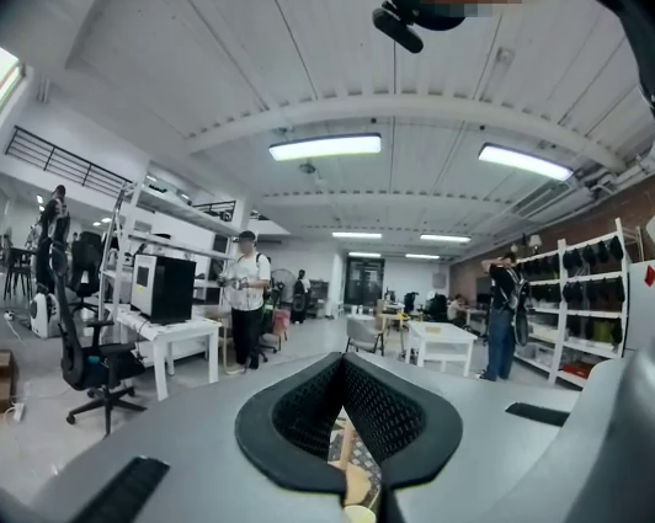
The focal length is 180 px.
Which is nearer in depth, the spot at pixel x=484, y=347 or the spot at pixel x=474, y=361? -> In this photo, of the spot at pixel x=484, y=347 and the spot at pixel x=474, y=361, the one closer to the camera is the spot at pixel x=474, y=361.
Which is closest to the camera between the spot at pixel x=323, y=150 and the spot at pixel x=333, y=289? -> The spot at pixel x=323, y=150 and the spot at pixel x=333, y=289 differ in depth, and the closer of them is the spot at pixel x=323, y=150.
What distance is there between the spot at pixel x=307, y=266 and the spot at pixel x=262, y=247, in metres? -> In the real scene, the spot at pixel x=307, y=266 and the spot at pixel x=262, y=247 are separated by 1.47 m, point to point.
